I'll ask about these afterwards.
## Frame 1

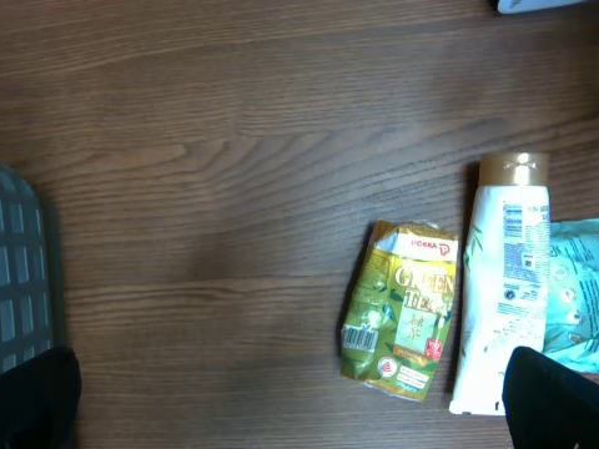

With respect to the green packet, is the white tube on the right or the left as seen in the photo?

Right.

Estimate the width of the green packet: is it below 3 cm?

No.

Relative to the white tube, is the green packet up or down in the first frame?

Down.

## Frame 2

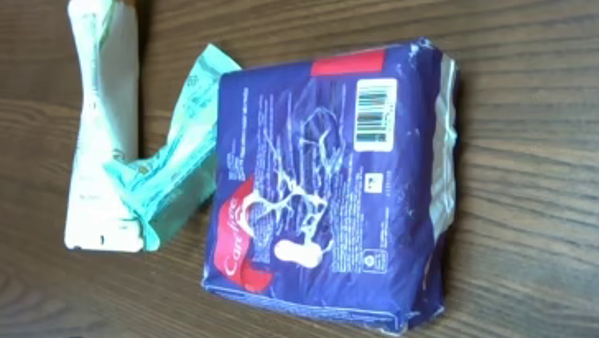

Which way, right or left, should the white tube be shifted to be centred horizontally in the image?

Right.

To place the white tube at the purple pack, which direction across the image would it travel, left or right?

Right.

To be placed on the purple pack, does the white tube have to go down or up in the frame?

Down.

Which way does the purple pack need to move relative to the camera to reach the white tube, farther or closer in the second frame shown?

Farther.

